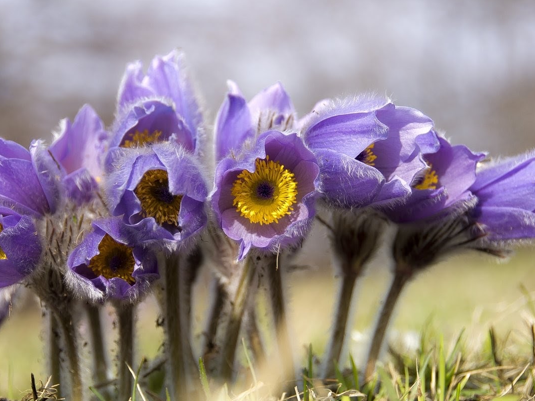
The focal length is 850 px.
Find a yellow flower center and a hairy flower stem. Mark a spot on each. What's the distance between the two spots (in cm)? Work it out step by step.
Yellow flower center: at (264, 192), depth ~ 24.9 cm
Hairy flower stem: at (177, 329), depth ~ 26.7 cm
Difference across the image ~ 4.9 cm
Depth difference = 26.7 - 24.9 = 1.8 cm
Total distance = sqrt(difference across the image**2 + depth difference**2) = sqrt(4.9**2 + 1.8**2) = 5.2 cm
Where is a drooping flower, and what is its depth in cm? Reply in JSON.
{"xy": [367, 150], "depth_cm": 25.4}
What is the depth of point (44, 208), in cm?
25.9
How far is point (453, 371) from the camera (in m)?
0.284
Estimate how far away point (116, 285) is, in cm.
24.6
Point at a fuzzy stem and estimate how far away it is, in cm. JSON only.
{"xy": [281, 318], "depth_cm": 27.2}
